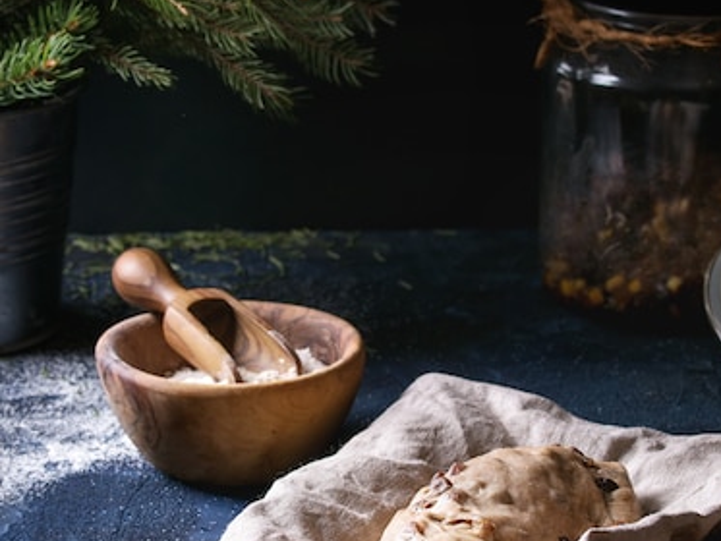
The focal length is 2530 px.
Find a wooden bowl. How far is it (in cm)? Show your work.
Pixel: (230, 408)
Endpoints: (113, 406), (356, 391)
Size in pixels = √((356 − 113)² + (406 − 391)²) = 243 px
True size ≈ 13.5 cm
Depth = focal length × true size / size in pixels = 2530 × 13.5 / 243 = 140.6 cm
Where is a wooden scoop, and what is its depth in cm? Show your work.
Pixel: (201, 321)
Endpoints: (115, 263), (296, 373)
Size in pixels = √((296 − 115)² + (373 − 263)²) = 212 px
True size ≈ 12.4 cm
Depth = focal length × true size / size in pixels = 2530 × 12.4 / 212 = 148.0 cm
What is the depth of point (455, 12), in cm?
177.5
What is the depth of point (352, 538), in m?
1.31
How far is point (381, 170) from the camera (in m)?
1.81
